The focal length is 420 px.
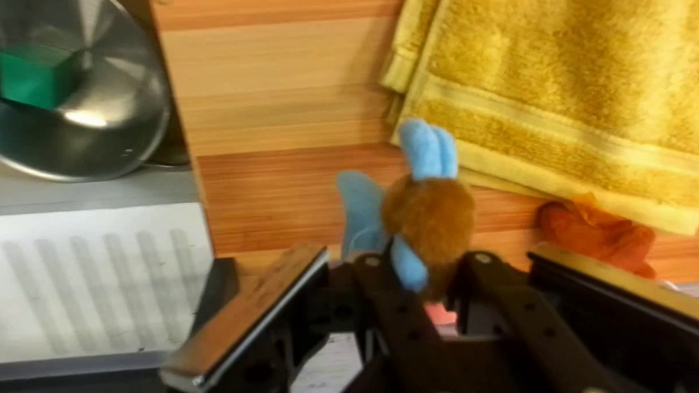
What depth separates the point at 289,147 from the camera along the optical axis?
0.216 m

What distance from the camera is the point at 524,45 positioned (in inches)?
7.43

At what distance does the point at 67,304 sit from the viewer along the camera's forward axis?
0.254 meters

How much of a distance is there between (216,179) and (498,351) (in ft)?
0.564

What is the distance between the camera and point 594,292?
0.110m

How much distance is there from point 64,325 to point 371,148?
218 mm

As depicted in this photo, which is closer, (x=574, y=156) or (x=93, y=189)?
(x=574, y=156)

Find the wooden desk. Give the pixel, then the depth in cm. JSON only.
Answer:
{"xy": [285, 106], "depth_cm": 20.7}

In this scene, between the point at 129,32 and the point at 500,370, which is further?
the point at 129,32

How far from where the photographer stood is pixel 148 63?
0.249 m

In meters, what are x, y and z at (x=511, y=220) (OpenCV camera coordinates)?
(0.092, 0.014, 0.239)

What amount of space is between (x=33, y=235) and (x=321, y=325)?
0.663ft

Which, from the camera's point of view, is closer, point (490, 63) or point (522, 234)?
point (490, 63)

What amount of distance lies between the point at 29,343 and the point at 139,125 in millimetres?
152

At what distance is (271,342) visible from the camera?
0.314ft

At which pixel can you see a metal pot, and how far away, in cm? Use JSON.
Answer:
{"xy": [123, 100], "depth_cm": 26.9}

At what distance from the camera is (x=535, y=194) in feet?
0.746

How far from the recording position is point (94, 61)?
264 mm

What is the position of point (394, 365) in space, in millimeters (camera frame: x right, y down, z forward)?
(9, 32, 80)
